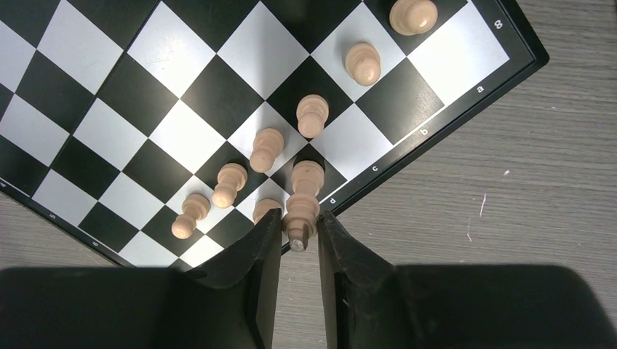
Relative to the camera, the point at x=432, y=246 sits at a depth of 22 cm.
The distance from the camera to the point at x=166, y=97 is 16 cm.
The point at x=78, y=179 lies at roughly 19 cm from the camera.
The camera is separated from the point at x=501, y=99 by 17 cm.
Measured from the camera, the point at x=501, y=173 is 19 cm away.
distance from the point at x=166, y=97 to the point at x=501, y=99 is roughly 18 cm
In this image, the depth of the point at x=55, y=121 is roughly 17 cm.
From the lens, the point at x=447, y=149 is about 18 cm away.
